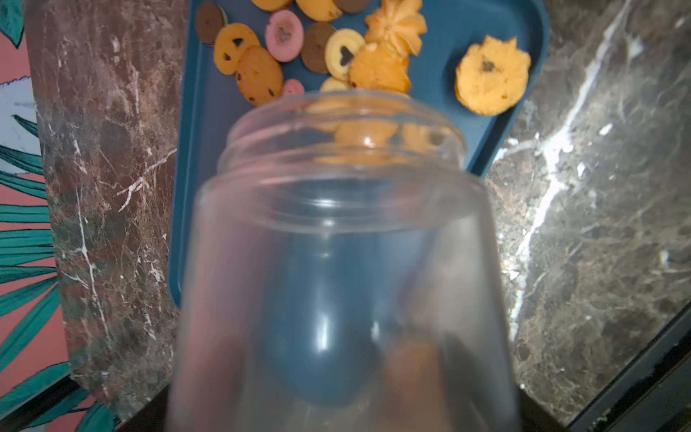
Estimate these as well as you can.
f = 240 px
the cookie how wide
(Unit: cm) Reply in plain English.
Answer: 4.0 centimetres
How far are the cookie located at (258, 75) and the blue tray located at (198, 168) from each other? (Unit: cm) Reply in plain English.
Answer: About 12.5 centimetres.
